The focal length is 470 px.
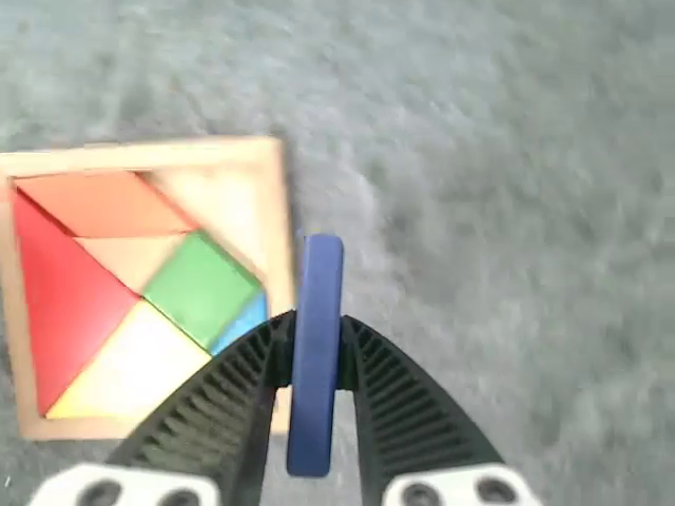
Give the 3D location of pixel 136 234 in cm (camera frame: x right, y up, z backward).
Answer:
(-8.7, 0.8, -19.7)

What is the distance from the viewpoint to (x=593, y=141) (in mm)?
196

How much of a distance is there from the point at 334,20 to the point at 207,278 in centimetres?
11.8

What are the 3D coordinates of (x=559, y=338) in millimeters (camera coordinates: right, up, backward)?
(91, -37, -205)

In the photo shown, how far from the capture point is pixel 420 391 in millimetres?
100

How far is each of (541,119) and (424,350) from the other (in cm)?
10.9

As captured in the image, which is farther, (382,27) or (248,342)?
(382,27)

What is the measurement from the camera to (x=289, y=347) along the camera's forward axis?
0.117 metres

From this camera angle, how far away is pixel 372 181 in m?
0.201

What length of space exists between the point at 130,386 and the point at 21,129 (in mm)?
120

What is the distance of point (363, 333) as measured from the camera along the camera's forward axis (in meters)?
0.122

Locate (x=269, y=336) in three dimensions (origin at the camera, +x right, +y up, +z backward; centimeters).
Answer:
(-2.0, -2.1, -11.9)

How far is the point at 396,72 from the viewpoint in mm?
197

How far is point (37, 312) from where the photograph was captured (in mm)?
202

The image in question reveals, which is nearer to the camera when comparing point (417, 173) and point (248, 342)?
point (248, 342)

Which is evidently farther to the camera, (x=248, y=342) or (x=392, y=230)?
(x=392, y=230)

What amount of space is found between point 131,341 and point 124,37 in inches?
5.03

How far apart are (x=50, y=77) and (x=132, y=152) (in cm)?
5.2

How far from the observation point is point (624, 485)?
0.687ft

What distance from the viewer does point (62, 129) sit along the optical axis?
20.4 centimetres

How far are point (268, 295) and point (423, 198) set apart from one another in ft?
0.254
